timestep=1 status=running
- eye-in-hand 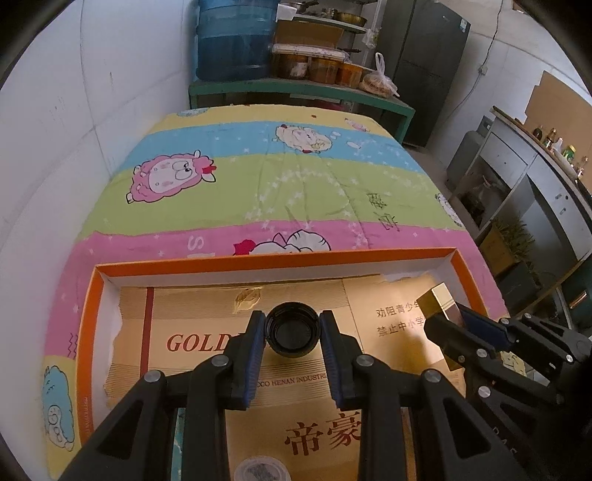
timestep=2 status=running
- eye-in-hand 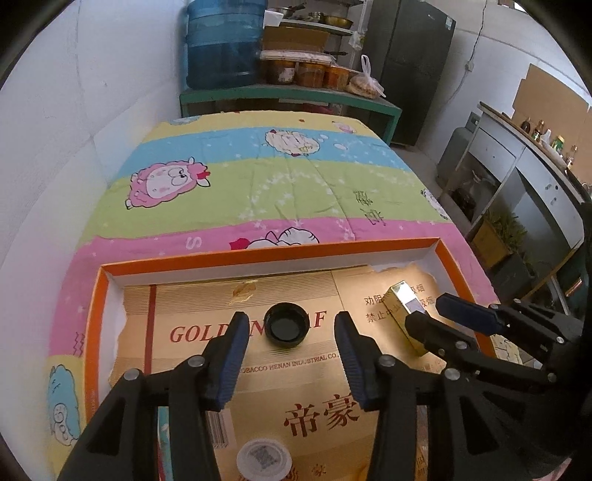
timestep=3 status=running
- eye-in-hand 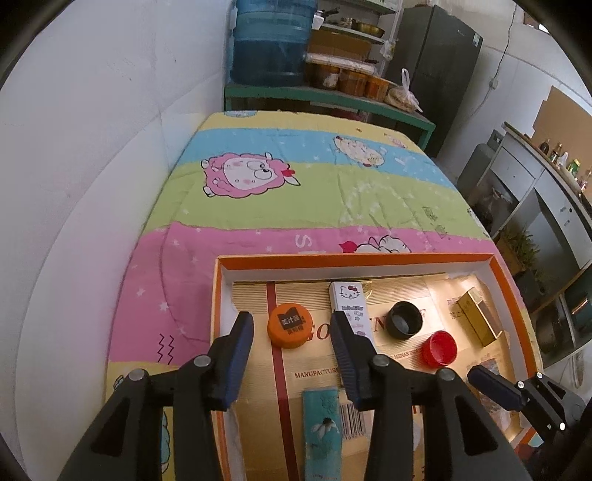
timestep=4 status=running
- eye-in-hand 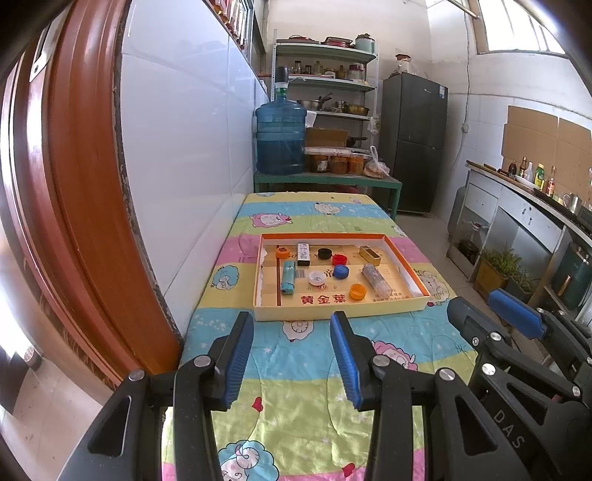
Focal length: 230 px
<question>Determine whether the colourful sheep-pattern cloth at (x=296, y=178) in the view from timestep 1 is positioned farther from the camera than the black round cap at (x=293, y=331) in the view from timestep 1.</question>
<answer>Yes.</answer>
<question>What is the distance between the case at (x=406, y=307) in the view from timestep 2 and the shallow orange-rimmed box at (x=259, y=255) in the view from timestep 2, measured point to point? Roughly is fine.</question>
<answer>5 in.</answer>
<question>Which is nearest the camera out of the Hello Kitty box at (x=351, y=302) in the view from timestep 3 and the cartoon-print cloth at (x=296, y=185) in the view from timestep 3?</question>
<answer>The Hello Kitty box.</answer>
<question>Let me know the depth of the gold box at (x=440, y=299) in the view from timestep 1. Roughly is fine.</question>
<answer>5 in.</answer>
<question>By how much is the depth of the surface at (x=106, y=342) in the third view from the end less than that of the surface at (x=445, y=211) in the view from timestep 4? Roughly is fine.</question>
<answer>75 in.</answer>
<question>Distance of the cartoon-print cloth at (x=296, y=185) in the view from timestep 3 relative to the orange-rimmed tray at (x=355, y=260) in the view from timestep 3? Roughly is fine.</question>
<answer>5 in.</answer>
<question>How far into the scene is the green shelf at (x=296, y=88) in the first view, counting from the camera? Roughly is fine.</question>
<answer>23 in.</answer>
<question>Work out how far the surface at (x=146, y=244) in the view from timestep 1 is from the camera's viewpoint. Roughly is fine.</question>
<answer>7 in.</answer>
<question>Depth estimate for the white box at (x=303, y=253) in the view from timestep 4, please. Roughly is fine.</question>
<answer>19 in.</answer>
